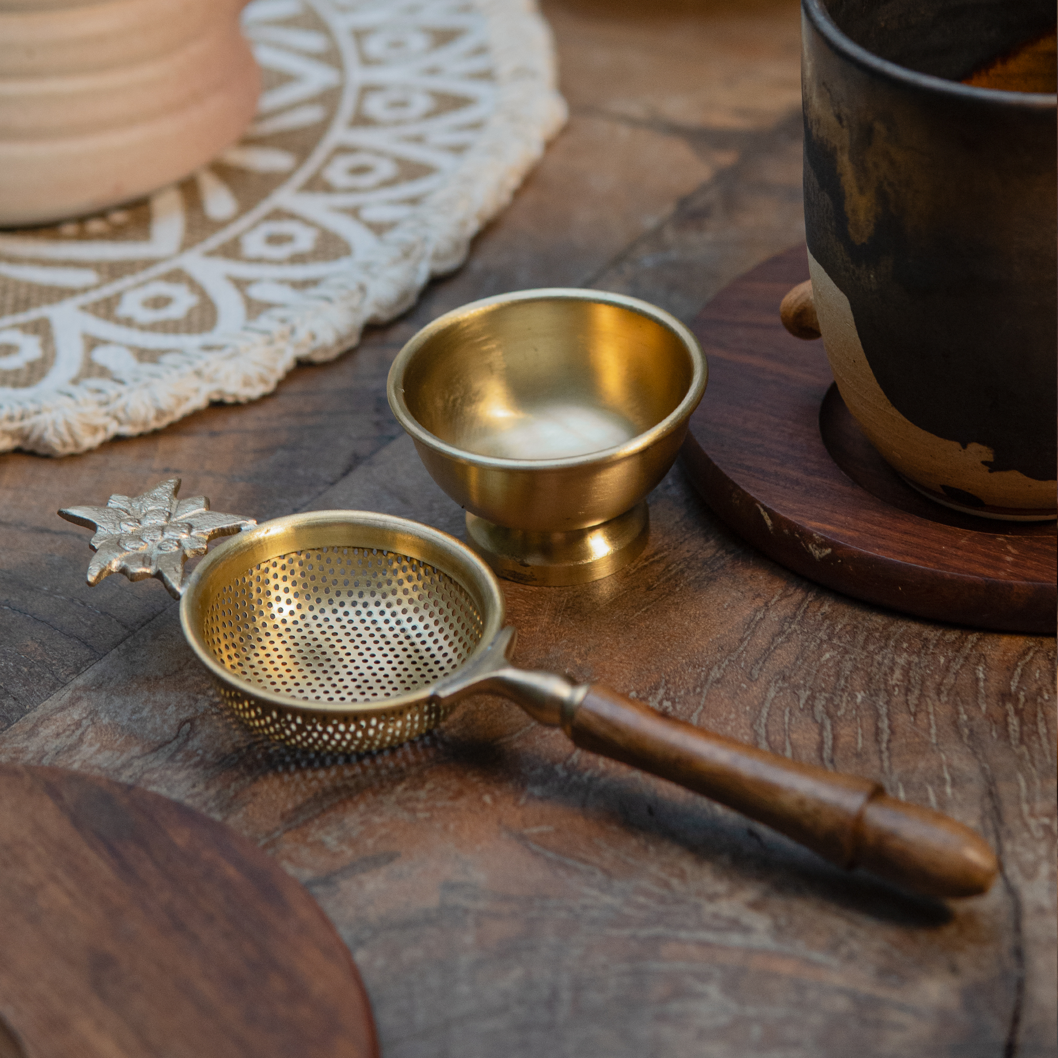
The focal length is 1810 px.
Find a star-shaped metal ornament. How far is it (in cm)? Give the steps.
Location: (151, 534)
Opposite edges: (62, 517), (255, 521)
Span in the image = sqrt((255 - 62)^2 + (521 - 517)^2) = 193 px
Real span: about 4.0 cm
Depth = focal length * real span / span in the image = 1810 * 4.0 / 193 = 37.5 cm
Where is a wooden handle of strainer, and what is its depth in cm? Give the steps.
Location: (791, 796)
Opposite edges: (569, 711), (994, 876)
Span in the image = sqrt((994 - 569)^2 + (876 - 711)^2) = 456 px
Real span: about 8.0 cm
Depth = focal length * real span / span in the image = 1810 * 8.0 / 456 = 31.8 cm
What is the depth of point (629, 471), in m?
0.367
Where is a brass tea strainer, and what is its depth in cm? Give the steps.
Location: (446, 643)
Opposite edges: (65, 516), (992, 872)
Span in the image = sqrt((992 - 65)^2 + (872 - 516)^2) = 993 px
Real span: about 19.8 cm
Depth = focal length * real span / span in the image = 1810 * 19.8 / 993 = 36.1 cm
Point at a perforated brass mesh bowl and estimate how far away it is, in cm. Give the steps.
Location: (338, 625)
Opposite edges: (186, 635), (500, 616)
Span in the image = sqrt((500 - 186)^2 + (635 - 616)^2) = 315 px
Real span: about 6.4 cm
Depth = focal length * real span / span in the image = 1810 * 6.4 / 315 = 36.8 cm
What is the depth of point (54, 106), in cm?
49.3
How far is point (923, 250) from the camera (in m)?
0.338
